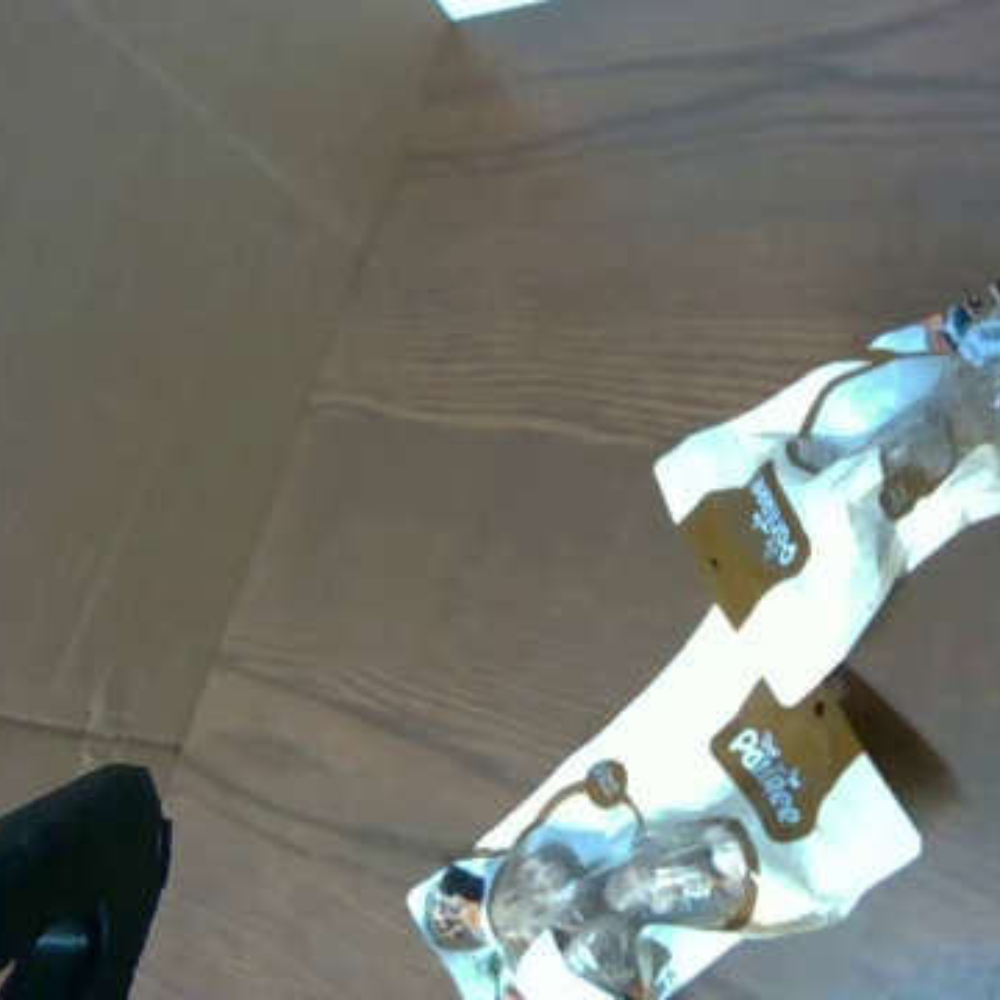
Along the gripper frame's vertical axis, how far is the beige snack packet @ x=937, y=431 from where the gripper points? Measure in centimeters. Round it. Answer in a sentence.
The up/down offset of the beige snack packet @ x=937, y=431 from the tool axis, in the gripper frame, is 8 centimeters down.

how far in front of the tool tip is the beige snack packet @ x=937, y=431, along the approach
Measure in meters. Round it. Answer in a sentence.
Moving straight along its axis, the tool tip reaches the level of the beige snack packet @ x=937, y=431 after 0.30 meters.

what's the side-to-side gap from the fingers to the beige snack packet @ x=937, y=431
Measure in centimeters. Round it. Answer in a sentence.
The TCP must translate sideways to align with the beige snack packet @ x=937, y=431, by 15 centimeters to the right.

